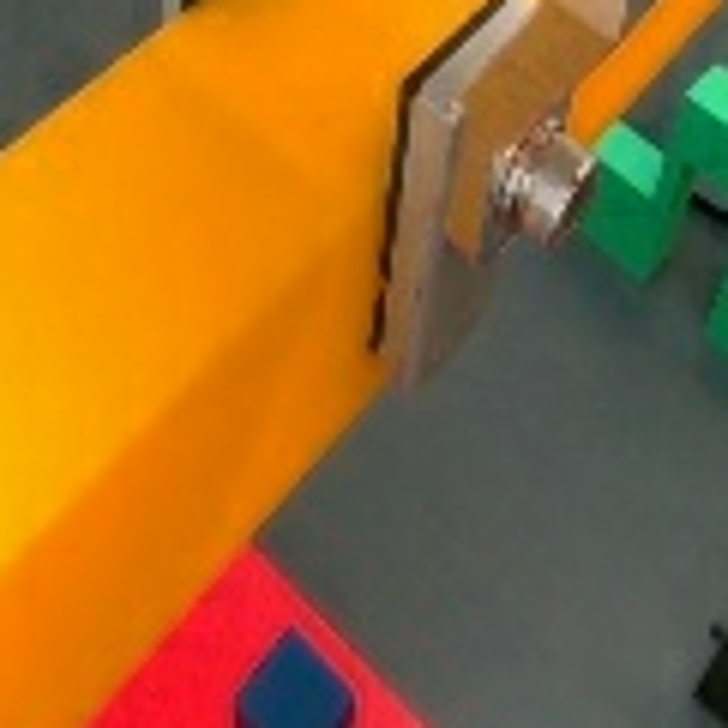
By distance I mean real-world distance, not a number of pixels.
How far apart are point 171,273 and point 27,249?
0.019 metres

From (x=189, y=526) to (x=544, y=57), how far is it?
65mm

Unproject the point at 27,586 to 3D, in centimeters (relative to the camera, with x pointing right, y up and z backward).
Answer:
(-3.9, -1.9, -10.4)

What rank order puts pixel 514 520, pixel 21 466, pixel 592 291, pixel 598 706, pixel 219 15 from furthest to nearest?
pixel 592 291
pixel 514 520
pixel 598 706
pixel 219 15
pixel 21 466

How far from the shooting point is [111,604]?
0.395 ft

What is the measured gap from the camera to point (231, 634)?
0.386 meters

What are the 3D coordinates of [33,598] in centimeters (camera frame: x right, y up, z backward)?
(-3.9, -2.1, -10.6)

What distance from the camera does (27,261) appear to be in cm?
12.0

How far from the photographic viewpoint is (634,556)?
0.488m

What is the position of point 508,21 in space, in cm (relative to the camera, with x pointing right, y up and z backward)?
(1.8, 3.3, -12.7)

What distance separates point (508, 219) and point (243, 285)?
0.116 feet

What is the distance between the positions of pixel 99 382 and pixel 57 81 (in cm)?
39.1

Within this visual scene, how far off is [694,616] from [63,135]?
415 mm

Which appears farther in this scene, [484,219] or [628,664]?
[628,664]

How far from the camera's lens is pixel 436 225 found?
0.423 feet

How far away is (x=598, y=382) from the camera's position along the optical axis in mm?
543

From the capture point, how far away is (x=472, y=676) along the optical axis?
0.447 metres

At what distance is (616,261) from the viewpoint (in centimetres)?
59.2

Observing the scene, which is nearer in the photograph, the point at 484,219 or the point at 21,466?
the point at 21,466

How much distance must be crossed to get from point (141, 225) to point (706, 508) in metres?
0.439

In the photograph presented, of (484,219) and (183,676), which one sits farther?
(183,676)

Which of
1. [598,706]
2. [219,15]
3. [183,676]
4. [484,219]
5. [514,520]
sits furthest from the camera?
[514,520]

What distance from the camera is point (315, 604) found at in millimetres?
459
